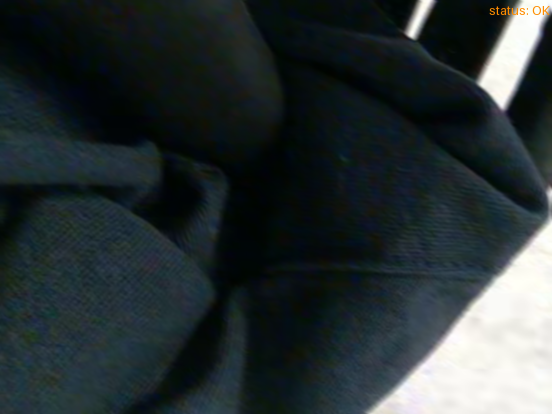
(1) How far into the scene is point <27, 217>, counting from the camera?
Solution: 2.7 inches.
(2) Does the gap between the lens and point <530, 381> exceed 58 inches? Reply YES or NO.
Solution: NO.
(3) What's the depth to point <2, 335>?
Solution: 2.6 inches.
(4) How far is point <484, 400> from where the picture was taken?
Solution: 23.7 inches.
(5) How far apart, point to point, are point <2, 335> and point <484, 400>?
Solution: 24.1 inches.
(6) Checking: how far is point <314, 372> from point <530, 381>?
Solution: 23.2 inches.
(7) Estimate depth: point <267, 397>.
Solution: 3.7 inches.
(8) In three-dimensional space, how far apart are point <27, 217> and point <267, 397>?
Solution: 1.8 inches.
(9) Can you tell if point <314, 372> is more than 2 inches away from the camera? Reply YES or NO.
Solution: YES.
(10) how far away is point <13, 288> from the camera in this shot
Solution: 2.6 inches.
